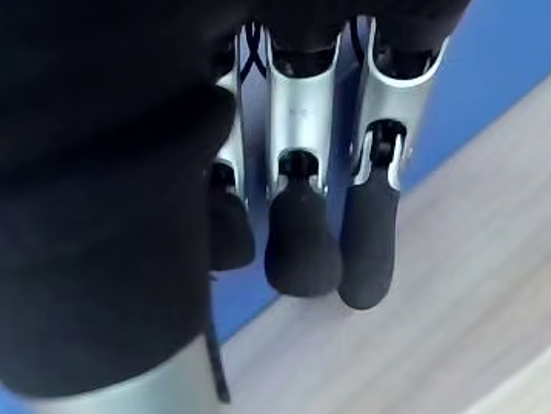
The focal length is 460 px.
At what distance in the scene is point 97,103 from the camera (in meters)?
0.044

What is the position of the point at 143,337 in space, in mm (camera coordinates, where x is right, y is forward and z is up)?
(-14, 48, -14)

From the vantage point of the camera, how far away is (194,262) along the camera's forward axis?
0.053 metres

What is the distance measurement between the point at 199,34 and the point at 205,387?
40 millimetres

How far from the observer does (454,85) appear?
139mm

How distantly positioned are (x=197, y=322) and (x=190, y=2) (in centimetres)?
3.4

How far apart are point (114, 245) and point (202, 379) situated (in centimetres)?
2.1

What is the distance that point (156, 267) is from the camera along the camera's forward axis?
48 mm

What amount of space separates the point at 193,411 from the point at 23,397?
0.019 metres

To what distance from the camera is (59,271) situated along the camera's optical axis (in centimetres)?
4.2

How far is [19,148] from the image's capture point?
41mm

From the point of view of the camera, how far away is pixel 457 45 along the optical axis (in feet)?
0.443

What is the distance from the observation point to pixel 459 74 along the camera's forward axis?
5.46 inches

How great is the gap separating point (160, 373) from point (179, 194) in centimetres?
2.0

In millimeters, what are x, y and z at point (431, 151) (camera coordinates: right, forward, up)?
(44, 143, 15)

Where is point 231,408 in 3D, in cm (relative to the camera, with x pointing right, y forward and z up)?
(-1.2, 12.1, -5.5)

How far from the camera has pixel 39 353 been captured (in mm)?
44
